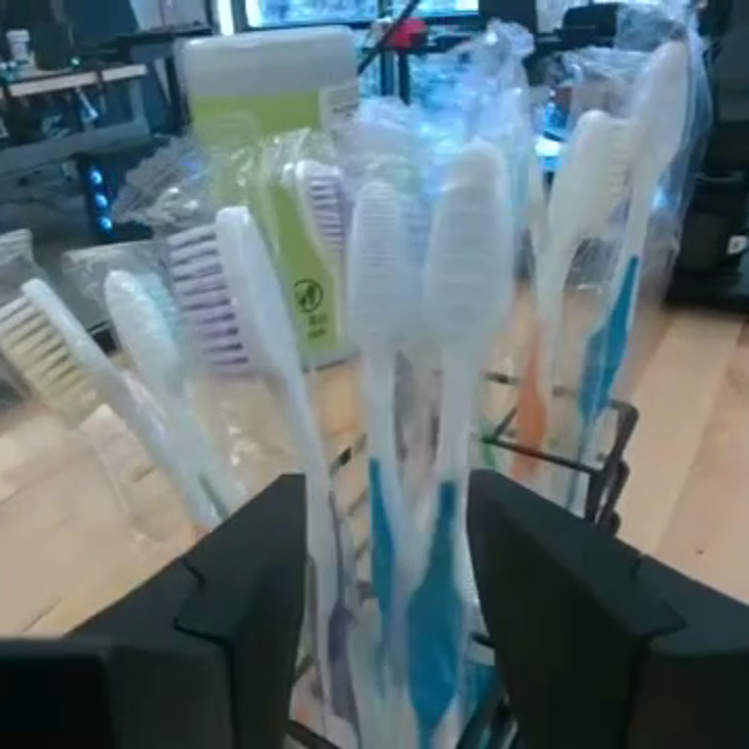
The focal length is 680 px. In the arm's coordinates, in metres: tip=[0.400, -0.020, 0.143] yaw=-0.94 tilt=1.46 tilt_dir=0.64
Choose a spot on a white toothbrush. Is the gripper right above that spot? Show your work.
White toothbrush: pixel (225, 277)
Where the gripper would land: (394, 574)
Error right in the picture ≈ -0.028 m
Error up in the picture ≈ 0.022 m
Picture right, in the arm's axes = (cos(yaw), sin(yaw)) = (cos(-0.94), sin(-0.94)) = (0.590, -0.808)
Picture up, in the arm's axes = (-sin(yaw), cos(yaw)) = (0.808, 0.590)
Move = error right * picture right + error up * picture up = -0.028 * (0.590, -0.808) + 0.022 * (0.808, 0.590) = (0.001, 0.036) m
Target = tip + move = (0.400, -0.020) + (0.001, 0.036) = (0.401, 0.016) m
Distance to move = sqrt(0.001^2 + 0.036^2) = 0.036 m
Lined up (within 0.02 m)? 0.036 >= 0.02, so no
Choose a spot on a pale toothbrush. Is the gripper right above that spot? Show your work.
Pale toothbrush: pixel (377, 246)
Where the gripper would land: (394, 574)
Error right in the picture ≈ -0.001 m
Error up in the picture ≈ 0.027 m
Picture right, in the arm's axes = (cos(yaw), sin(yaw)) = (cos(-0.94), sin(-0.94)) = (0.590, -0.808)
Picture up, in the arm's axes = (-sin(yaw), cos(yaw)) = (0.808, 0.590)
Move = error right * picture right + error up * picture up = -0.001 * (0.590, -0.808) + 0.027 * (0.808, 0.590) = (0.021, 0.017) m
Target = tip + move = (0.400, -0.020) + (0.021, 0.017) = (0.421, -0.003) m
Distance to move = sqrt(0.021^2 + 0.017^2) = 0.027 m
Lined up (within 0.02 m)? 0.027 >= 0.02, so no
